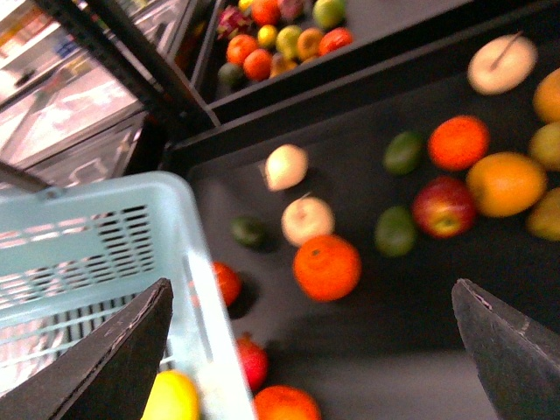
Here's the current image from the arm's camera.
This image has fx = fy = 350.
Q1. Which one is more in the foreground, point column 510, row 393 or point column 537, row 174? Answer in JSON.
A1. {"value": "point column 510, row 393"}

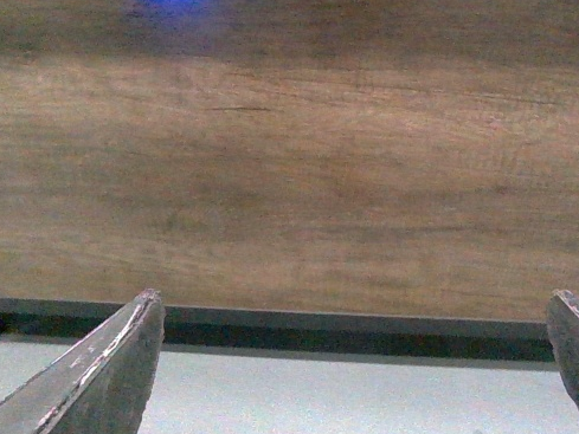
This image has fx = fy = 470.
Q2. Which one is more in the foreground, point column 33, row 102 or point column 333, row 316? Answer in JSON.
A2. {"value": "point column 33, row 102"}

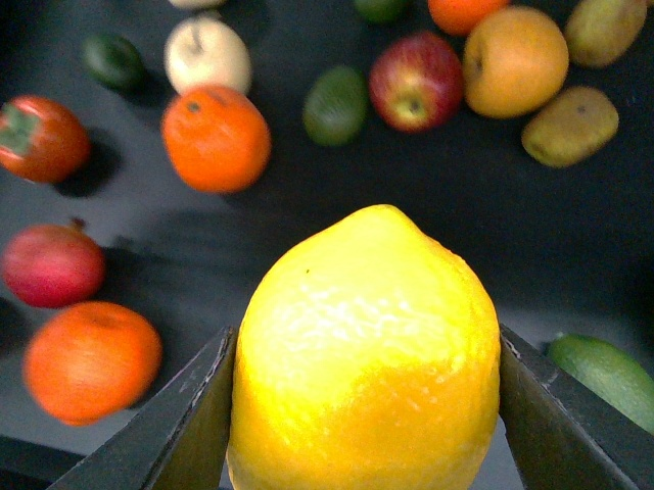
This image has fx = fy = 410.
Q3. Which one is more in the foreground, point column 595, row 433 or point column 264, row 292? Answer in JSON.
A3. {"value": "point column 595, row 433"}

